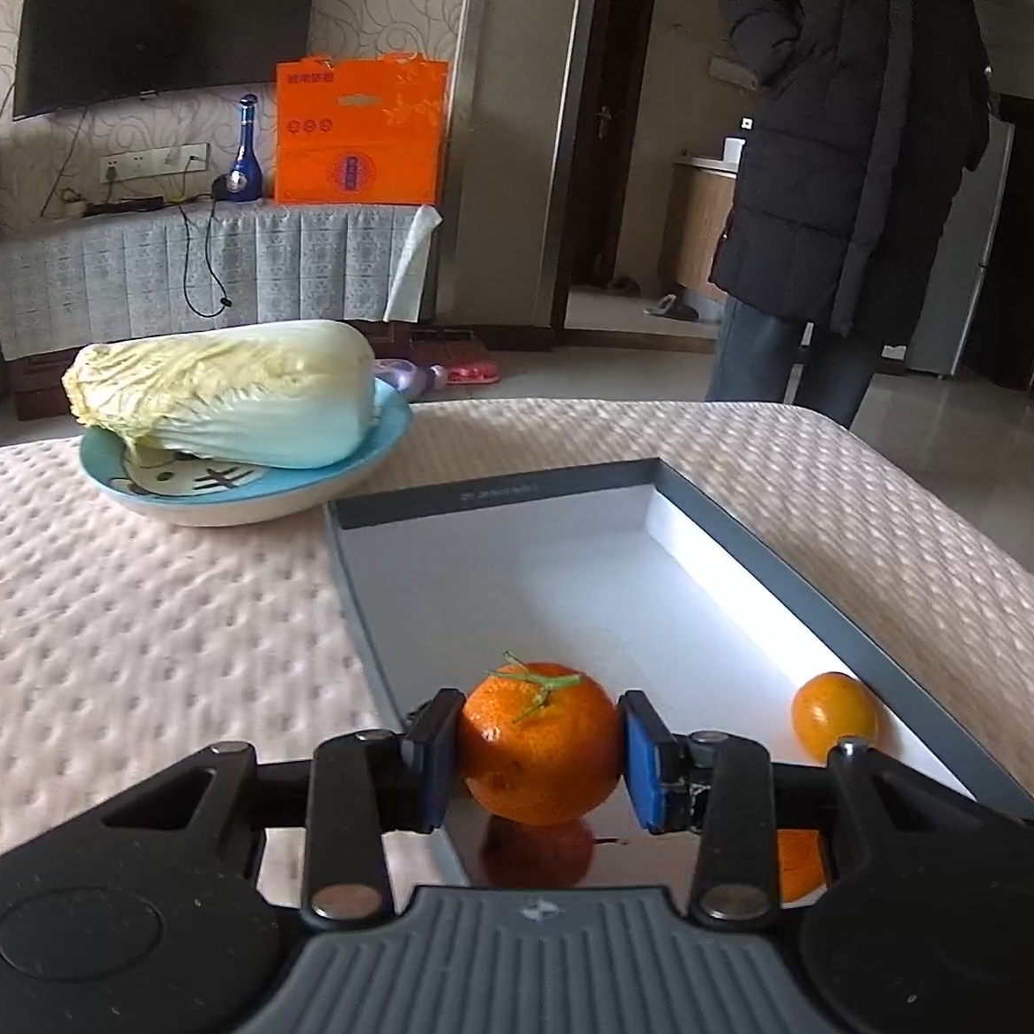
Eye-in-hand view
### Would you mind estimating how wide the tangerine @ [538, 746] is in millimeters?
36 mm

### Give me the range from the camera to the tangerine @ [538, 746]. In millimeters, please.
122 mm

### please estimate depth for the tablecloth @ [61, 635]
In millimeters, please.
234 mm

